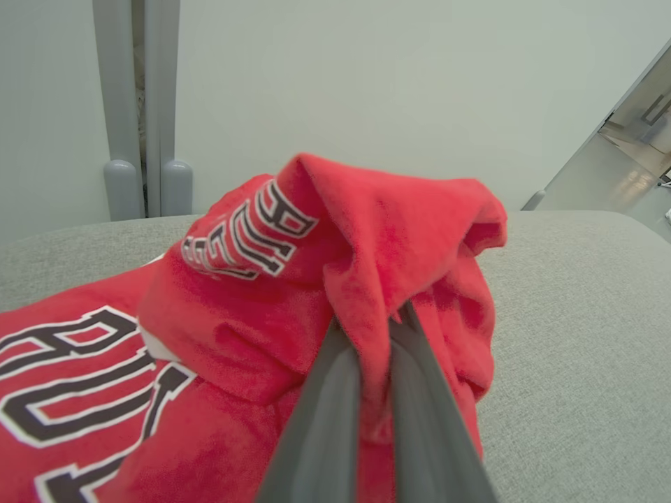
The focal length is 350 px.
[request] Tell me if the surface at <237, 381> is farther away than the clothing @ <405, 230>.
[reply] Yep.
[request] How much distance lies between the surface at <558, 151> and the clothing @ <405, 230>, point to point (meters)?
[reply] ~0.962m.
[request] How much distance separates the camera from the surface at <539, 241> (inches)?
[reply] ~17.5in.
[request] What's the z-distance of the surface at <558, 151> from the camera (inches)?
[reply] ~32.8in.
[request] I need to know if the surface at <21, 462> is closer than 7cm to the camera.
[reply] Nope.
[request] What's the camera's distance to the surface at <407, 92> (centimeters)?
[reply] ~56.0cm.
